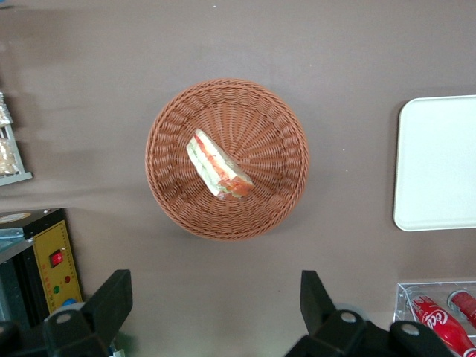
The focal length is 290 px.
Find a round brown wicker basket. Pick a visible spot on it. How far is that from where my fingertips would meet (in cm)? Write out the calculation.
Where the fingertips would meet: at (218, 274), depth ≈ 16.3 cm
Round brown wicker basket: at (268, 126), depth ≈ 54.4 cm
Forward = object depth - fingertip depth = 54.4 - 16.3 = 38.1 cm
Right of the fingertips ≈ 6.5 cm
Down from the fingertips ≈ -15.7 cm
Distance = √(forward² + right² + down²) = √(38.1² + 6.5² + (-15.7)²) = 41.7 cm
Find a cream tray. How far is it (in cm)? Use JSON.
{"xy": [439, 164], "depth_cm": 56.9}
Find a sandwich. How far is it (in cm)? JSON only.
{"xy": [217, 166], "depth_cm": 46.4}
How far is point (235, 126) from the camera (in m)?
0.545
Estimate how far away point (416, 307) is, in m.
0.575
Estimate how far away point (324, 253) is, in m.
0.610
